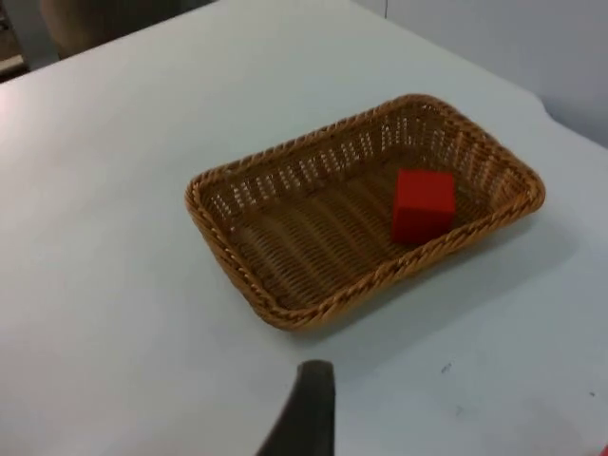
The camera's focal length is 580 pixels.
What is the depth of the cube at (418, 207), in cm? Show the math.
True size ≈ 5.2 cm
Endpoints: (393, 205), (455, 210)
Size in pixels = √((455 - 393)² + (210 - 205)²) = 62 px
Depth = focal length × true size / size in pixels = 580 × 5.2 / 62 = 48.6 cm
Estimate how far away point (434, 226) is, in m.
0.518
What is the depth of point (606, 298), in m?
0.521
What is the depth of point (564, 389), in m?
0.462
